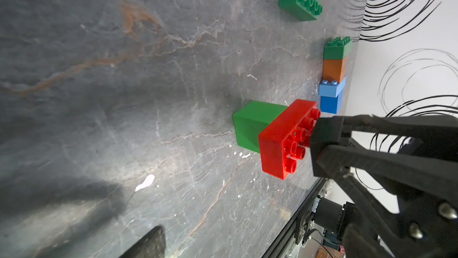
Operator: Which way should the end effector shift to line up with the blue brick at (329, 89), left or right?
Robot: I'm going with right.
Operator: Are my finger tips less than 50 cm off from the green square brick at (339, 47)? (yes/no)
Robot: Yes
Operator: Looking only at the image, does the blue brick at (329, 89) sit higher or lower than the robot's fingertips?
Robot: In the image, the blue brick at (329, 89) appears higher than the robot's fingertips.
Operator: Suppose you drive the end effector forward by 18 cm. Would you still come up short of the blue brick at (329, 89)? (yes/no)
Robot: Yes
